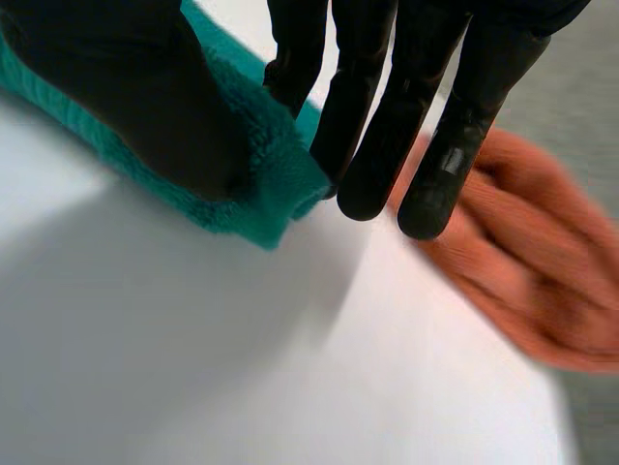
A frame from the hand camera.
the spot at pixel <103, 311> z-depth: 12 cm.
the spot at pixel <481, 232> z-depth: 23 cm.
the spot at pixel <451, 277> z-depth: 25 cm.
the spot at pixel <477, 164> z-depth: 22 cm.
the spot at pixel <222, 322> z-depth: 14 cm.
